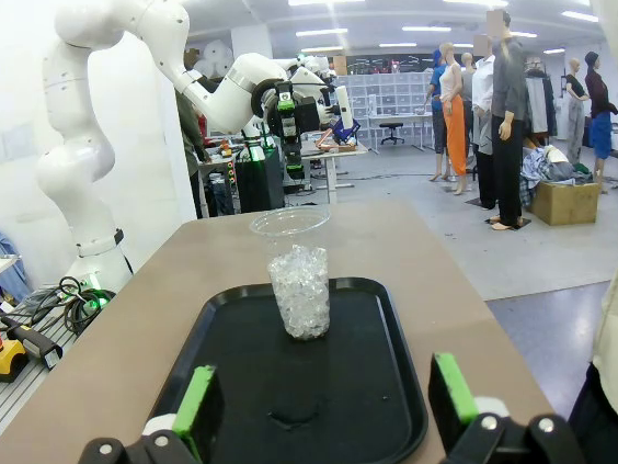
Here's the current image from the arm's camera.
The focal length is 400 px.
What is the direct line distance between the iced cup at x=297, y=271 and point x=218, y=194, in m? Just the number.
3.15
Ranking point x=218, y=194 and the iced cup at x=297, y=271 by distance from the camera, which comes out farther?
point x=218, y=194
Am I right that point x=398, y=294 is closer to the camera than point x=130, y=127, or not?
Yes.
